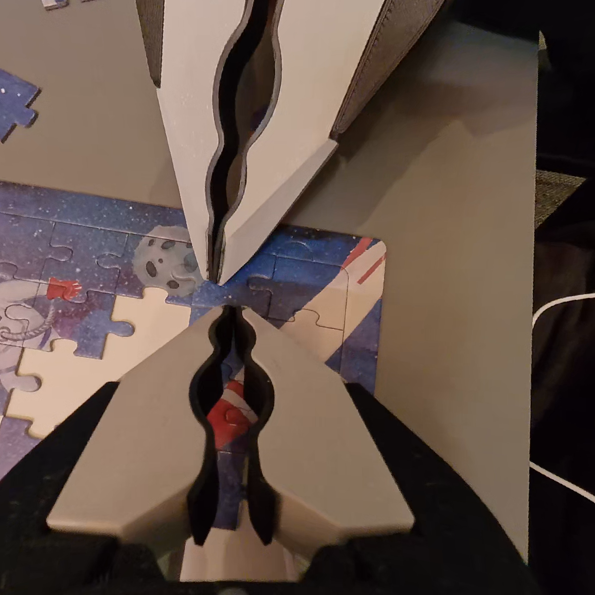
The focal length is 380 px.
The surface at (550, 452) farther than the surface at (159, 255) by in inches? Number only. 2.0
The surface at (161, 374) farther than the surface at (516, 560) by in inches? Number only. 1.3
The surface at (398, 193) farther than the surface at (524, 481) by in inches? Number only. 1.3
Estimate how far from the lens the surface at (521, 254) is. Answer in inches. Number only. 7.4
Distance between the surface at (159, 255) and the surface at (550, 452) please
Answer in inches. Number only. 8.4
